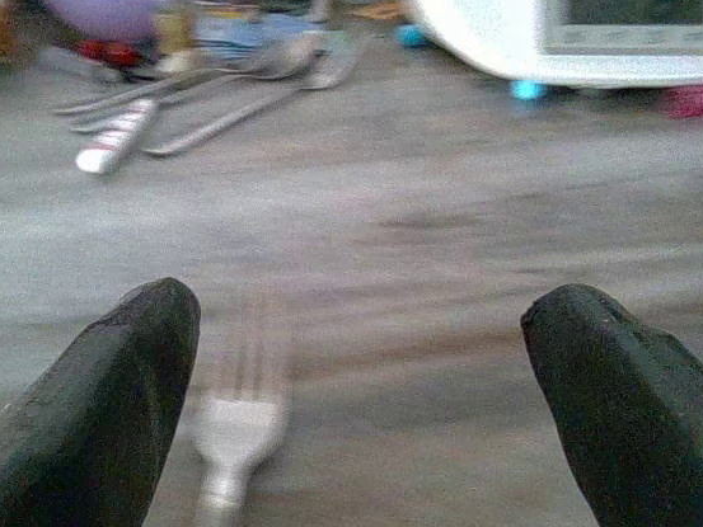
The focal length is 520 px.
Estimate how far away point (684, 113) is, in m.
0.312
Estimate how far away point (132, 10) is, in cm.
38.4
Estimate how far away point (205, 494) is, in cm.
13.7
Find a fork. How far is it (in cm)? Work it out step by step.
Position in the image: (239, 422)
Endpoints: (192, 431), (268, 456)
Span in the image = √((268 − 192)² + (456 − 431)²) = 80 px
Actual span ≈ 2.4 cm
Depth = focal length × actual span ÷ span in the image = 520 × 2.4 ÷ 80 = 15.6 cm
